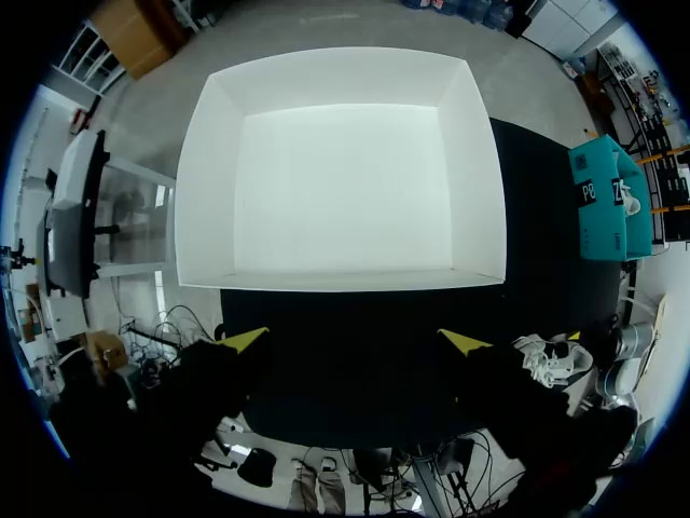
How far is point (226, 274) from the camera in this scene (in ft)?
1.059

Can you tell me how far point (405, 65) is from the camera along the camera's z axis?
247 millimetres

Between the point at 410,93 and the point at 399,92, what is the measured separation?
0.019m

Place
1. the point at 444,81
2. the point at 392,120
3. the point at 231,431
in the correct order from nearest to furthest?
the point at 444,81 → the point at 392,120 → the point at 231,431

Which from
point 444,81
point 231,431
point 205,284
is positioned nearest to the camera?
point 205,284

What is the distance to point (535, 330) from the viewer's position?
13.76 inches

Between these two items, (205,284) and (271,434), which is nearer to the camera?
(205,284)

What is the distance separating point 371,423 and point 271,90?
2.096 ft

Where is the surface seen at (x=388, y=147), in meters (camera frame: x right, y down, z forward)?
(0.065, -0.178, 0.345)

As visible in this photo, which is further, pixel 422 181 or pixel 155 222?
pixel 155 222

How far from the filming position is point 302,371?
0.357 m

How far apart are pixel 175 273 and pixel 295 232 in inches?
52.91

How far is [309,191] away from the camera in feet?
1.144

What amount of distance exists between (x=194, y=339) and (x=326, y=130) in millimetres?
1464

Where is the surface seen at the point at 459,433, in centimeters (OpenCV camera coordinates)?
(25.5, 41.4, 35.6)

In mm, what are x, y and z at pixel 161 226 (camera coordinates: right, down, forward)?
(-1332, -200, 1187)

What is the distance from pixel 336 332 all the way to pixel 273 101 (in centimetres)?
41.7

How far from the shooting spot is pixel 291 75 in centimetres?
26.5

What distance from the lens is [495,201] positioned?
0.220m

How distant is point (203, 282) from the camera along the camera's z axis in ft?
0.779

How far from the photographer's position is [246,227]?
351mm

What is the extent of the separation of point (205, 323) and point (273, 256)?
119.2 cm
